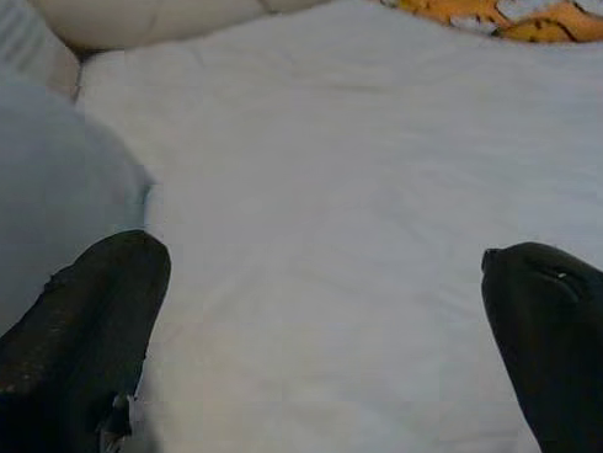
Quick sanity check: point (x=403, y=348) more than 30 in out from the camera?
nope

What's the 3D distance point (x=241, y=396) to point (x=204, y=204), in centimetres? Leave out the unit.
24.7

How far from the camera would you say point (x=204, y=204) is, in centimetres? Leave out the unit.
53.6

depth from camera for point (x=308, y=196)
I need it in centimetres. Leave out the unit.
52.8

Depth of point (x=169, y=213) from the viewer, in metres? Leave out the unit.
0.531

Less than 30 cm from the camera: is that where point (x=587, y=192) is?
nope

